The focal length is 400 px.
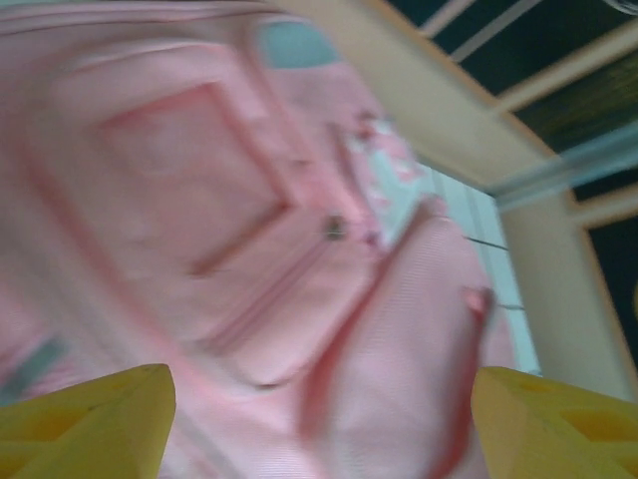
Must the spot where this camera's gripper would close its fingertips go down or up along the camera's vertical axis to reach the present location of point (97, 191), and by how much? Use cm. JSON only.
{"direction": "up", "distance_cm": 5.3}

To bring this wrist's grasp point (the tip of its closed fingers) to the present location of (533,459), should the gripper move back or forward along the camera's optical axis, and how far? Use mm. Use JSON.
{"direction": "back", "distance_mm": 24}

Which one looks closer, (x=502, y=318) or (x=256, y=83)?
(x=256, y=83)

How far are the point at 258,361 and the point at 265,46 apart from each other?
0.181m

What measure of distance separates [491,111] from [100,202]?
498 mm

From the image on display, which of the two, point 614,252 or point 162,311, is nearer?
point 162,311

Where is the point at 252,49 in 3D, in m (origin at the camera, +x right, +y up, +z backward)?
(-0.037, 0.110, -0.225)

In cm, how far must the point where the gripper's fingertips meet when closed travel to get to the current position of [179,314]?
7.8

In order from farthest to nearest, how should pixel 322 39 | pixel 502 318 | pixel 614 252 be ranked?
pixel 614 252 > pixel 502 318 > pixel 322 39

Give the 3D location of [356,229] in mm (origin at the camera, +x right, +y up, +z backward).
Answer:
(23, 8, -233)

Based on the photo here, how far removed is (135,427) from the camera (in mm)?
76

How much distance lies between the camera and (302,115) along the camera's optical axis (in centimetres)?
24.2

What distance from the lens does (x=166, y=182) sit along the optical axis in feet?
0.528

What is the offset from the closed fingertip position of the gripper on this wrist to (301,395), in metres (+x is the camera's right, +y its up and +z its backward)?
(-0.008, -0.033, -0.078)

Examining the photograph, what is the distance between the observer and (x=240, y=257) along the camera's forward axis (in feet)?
0.561

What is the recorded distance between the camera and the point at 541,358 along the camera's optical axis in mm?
639

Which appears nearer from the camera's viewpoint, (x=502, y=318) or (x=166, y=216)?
(x=166, y=216)

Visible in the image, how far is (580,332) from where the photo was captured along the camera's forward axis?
24.70 inches

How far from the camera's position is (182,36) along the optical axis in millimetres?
193

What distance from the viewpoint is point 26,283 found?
5.22 inches

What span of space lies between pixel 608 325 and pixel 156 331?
0.695 meters

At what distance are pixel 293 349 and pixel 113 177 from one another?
10.0cm

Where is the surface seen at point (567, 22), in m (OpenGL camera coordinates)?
(0.243, 0.212, -0.378)

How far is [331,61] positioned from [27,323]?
25.0 centimetres

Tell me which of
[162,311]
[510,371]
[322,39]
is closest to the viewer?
[510,371]

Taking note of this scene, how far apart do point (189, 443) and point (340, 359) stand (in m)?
0.075

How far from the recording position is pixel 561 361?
0.638 meters
